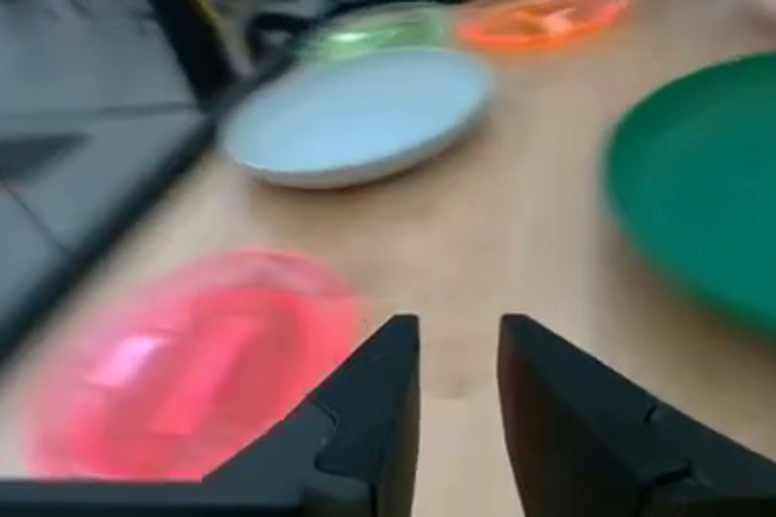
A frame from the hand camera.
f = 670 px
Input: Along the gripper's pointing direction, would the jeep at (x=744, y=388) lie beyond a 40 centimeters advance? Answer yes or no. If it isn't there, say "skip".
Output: skip
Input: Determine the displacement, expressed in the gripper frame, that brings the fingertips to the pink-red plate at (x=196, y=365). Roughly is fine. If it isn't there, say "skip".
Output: Left 11 centimeters, down 12 centimeters, forward 19 centimeters
